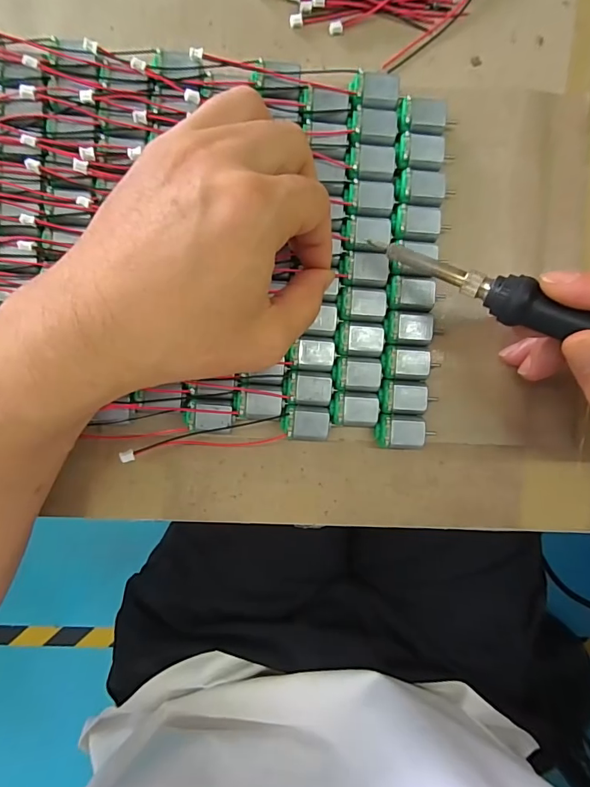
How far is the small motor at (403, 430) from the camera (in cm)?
24.9
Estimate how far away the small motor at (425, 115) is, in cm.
24.4
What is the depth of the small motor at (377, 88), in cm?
24.3
